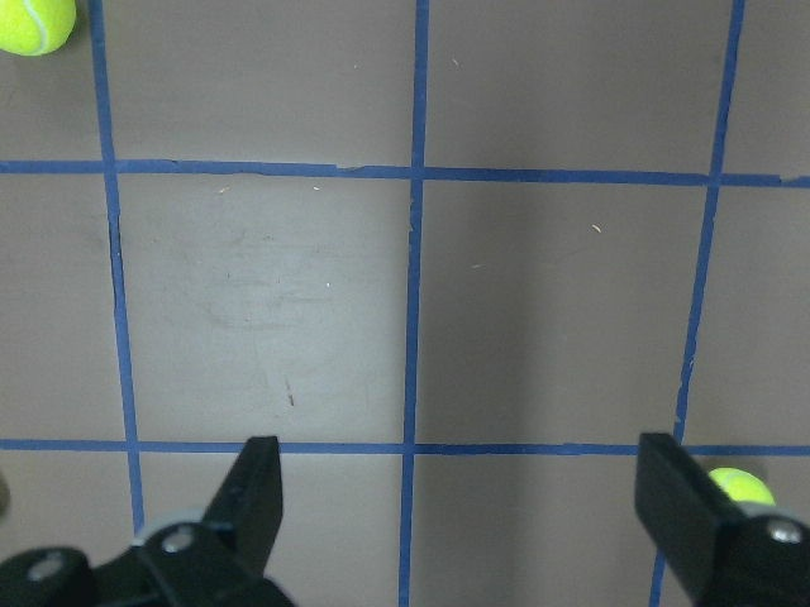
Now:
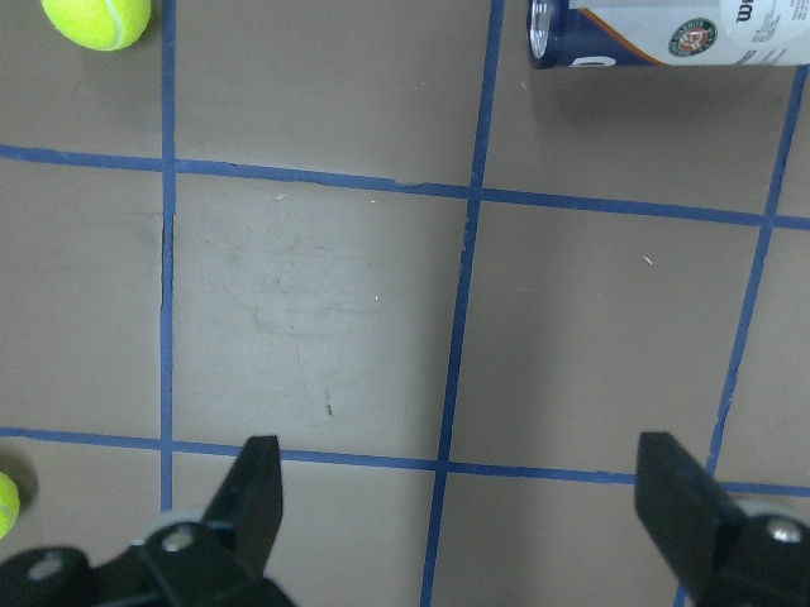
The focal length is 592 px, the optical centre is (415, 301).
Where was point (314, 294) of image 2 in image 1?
[265, 285]
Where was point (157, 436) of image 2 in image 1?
[122, 438]
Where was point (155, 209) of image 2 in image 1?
[99, 211]
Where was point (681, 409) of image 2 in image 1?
[643, 375]
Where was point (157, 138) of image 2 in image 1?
[95, 140]
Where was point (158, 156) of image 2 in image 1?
[98, 158]
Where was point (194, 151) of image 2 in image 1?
[133, 150]
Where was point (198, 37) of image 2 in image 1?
[126, 35]
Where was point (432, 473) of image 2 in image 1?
[399, 456]
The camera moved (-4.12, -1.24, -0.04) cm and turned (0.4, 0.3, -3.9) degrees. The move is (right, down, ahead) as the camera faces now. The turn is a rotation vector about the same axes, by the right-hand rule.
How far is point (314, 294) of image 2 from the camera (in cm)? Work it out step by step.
Same point in image 1: (265, 285)
Lens distortion: small
Without the rotation = (265, 285) rotated by (-0.4, -0.3, 3.9) degrees = (263, 279)
Shift in x = 263 - 314 = -51 px
Pixels from centre = 263 - 415 = -152 px
Depth = (focal length * move right - pixels from centre * move ahead) / shift = (592 * (-4.12) - (-152) * (-0.04)) / (-51) = (-2439.04 - 6.08) / (-51) = -2445.12 / (-51) = 47.9 cm
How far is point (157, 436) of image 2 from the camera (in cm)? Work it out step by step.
Same point in image 1: (122, 438)
Lens distortion: small
Without the rotation = (122, 438) rotated by (-0.4, -0.3, 3.9) degrees = (109, 422)
Shift in x = 109 - 157 = -48 px
Pixels from centre = 109 - 415 = -306 px
Depth = (focal length * move right - pixels from centre * move ahead) / shift = (592 * (-4.12) - (-306) * (-0.04)) / (-48) = (-2439.04 - 12.24) / (-48) = -2451.28 / (-48) = 51.1 cm
